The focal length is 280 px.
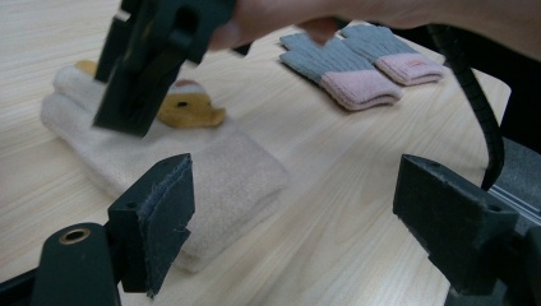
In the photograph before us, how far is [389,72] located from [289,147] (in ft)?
0.63

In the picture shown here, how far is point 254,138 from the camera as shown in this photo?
232 mm

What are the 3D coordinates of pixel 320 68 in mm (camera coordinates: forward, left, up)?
(306, -56, 94)

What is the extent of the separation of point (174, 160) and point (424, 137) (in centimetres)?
25.6

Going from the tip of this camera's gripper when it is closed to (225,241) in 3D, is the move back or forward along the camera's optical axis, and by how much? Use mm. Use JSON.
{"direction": "forward", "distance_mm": 48}

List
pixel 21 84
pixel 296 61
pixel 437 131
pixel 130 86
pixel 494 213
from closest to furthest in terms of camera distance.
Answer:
pixel 494 213 < pixel 130 86 < pixel 21 84 < pixel 437 131 < pixel 296 61

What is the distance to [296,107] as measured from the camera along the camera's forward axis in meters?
0.27

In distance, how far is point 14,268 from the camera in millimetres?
139

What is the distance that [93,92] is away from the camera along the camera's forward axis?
0.20 m

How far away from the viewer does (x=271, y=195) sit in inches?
7.36

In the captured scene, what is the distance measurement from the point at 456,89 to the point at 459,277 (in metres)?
0.36

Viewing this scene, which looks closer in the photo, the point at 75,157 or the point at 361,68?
the point at 75,157

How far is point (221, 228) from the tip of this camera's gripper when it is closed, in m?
0.07

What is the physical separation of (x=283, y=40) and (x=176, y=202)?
31.4 cm

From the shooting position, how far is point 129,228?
2.55 inches

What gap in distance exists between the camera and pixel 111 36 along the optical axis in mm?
153

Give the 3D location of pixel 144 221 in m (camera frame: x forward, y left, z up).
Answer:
(0.066, 0.030, -0.016)

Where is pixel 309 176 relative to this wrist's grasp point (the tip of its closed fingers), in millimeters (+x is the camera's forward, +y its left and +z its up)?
(99, -20, -10)

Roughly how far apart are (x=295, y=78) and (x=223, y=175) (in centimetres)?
17.3

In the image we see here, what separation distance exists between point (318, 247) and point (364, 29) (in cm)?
36.7

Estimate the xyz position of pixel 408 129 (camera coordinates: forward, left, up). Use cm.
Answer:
(27.6, -13.8, 2.4)

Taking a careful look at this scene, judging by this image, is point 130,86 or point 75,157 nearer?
point 130,86

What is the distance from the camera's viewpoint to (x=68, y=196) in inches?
6.69

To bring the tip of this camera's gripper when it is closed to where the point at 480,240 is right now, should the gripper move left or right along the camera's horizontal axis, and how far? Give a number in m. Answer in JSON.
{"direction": "right", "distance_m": 0.041}

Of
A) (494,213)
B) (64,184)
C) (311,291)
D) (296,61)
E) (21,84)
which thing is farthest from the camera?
(296,61)

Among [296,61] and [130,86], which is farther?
[296,61]

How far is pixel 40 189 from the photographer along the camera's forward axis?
17.0 centimetres
